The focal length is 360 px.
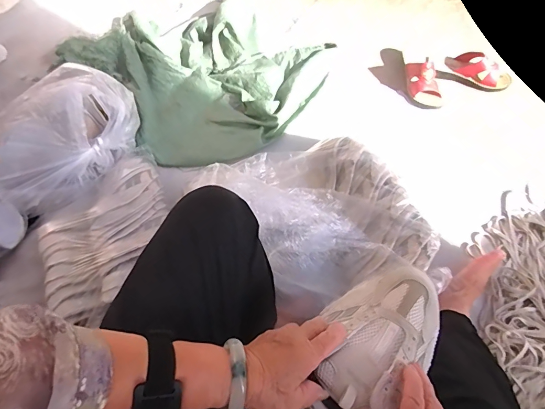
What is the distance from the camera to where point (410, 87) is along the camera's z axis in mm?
1050

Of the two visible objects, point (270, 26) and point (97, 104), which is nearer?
point (97, 104)

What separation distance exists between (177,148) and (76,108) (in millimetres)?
317

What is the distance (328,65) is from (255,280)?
2.617ft

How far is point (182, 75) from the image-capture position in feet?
3.54

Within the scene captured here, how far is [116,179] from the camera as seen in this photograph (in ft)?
2.61

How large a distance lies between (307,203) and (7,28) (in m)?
1.27

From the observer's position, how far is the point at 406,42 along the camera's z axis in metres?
1.17

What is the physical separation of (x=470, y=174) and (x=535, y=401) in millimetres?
539

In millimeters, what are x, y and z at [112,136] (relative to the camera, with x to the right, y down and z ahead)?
(-357, -153, 807)

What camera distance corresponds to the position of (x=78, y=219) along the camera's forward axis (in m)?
0.71

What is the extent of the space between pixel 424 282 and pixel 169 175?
0.69m

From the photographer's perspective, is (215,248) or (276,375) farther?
(215,248)

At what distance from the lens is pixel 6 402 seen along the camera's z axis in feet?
0.75

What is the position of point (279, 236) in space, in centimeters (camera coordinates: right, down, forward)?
(1.2, 6.0, 68.3)

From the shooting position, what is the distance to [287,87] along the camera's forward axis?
39.22 inches

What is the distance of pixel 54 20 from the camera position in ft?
4.12

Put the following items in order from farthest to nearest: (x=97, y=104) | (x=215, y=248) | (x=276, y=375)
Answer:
(x=97, y=104), (x=215, y=248), (x=276, y=375)

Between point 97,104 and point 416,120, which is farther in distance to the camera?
point 416,120

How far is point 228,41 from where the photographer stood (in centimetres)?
109.3

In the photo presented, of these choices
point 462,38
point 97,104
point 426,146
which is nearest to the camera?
point 97,104

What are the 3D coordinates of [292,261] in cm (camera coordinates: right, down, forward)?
(3.9, 11.2, 71.2)

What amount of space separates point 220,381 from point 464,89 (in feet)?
3.55
